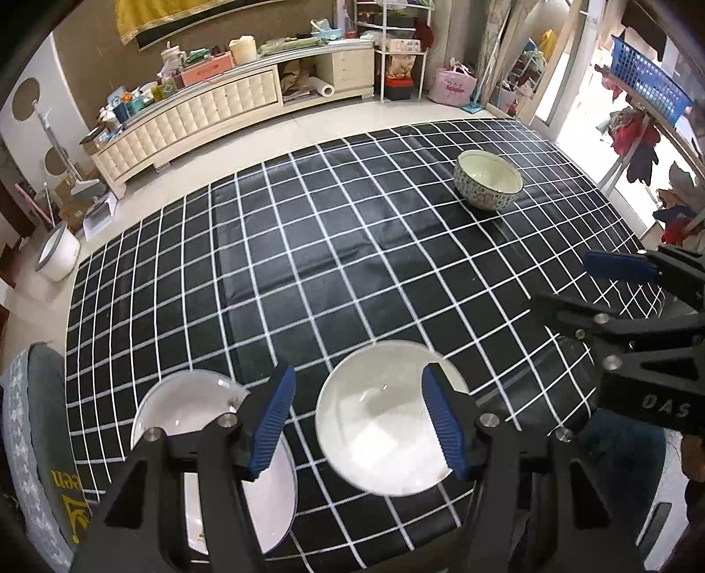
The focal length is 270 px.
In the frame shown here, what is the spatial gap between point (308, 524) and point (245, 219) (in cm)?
38.4

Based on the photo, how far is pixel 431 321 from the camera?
28.1 cm

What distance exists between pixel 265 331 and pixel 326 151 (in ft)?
1.077

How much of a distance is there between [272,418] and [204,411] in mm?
185

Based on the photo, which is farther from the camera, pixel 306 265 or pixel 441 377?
pixel 306 265

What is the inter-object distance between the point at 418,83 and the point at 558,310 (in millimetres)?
1914

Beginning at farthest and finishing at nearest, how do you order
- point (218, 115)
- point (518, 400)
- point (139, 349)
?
point (218, 115) → point (139, 349) → point (518, 400)

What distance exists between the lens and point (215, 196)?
38.0 centimetres

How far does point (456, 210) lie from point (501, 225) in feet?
0.237

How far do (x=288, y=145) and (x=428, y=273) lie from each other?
118.9 centimetres

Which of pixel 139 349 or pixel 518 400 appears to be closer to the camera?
pixel 518 400

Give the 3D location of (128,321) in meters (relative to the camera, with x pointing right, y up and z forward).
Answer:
(-0.323, -0.037, 0.280)

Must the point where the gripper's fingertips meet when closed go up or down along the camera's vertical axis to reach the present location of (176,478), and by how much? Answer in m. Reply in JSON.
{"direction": "down", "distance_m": 0.021}

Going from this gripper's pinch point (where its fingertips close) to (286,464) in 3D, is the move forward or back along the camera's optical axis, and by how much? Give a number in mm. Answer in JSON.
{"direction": "forward", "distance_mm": 44}

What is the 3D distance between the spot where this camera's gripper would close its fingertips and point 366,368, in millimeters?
65

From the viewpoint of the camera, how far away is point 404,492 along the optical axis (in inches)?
5.60

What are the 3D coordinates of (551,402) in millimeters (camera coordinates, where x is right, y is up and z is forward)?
(222, -121, 230)

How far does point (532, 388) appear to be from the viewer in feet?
0.788

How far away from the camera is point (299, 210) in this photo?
1.167 ft

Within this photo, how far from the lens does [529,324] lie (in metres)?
0.275

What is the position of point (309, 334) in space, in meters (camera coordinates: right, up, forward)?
(-0.048, -0.040, 0.276)

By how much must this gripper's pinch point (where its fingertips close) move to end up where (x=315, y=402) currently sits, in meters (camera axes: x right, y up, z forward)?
(-0.039, -0.068, 0.113)

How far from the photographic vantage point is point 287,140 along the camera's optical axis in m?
1.183

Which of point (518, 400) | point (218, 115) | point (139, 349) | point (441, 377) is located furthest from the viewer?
point (218, 115)

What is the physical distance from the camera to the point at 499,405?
23.5 centimetres

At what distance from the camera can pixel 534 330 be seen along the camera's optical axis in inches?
10.70
